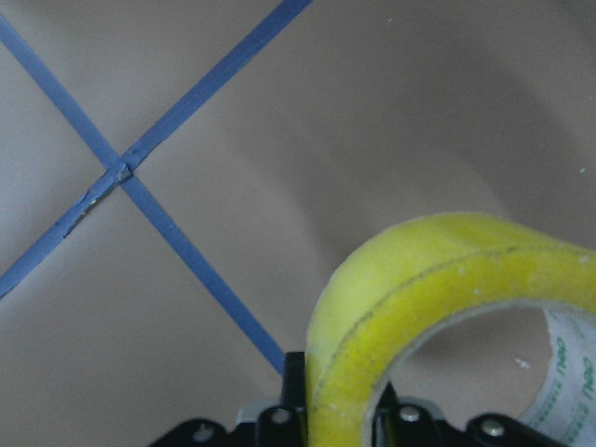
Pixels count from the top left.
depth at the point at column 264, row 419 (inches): 4.3
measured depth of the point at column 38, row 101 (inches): 9.0
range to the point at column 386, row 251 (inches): 5.0
